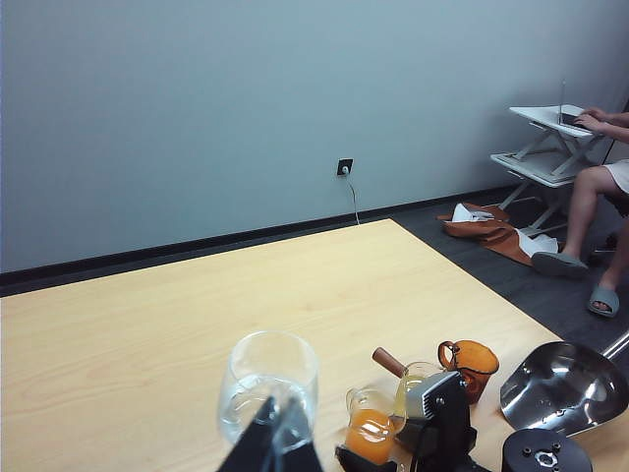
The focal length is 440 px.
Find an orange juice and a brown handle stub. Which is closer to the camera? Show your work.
Orange juice: at (370, 437), depth ≈ 47.2 cm
Brown handle stub: at (380, 356), depth ≈ 56.9 cm
Comparison: 47.2 < 56.9
Closer to the camera: orange juice
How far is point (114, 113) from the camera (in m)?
1.67
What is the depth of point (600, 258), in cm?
271.1
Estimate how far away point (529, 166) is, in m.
2.94
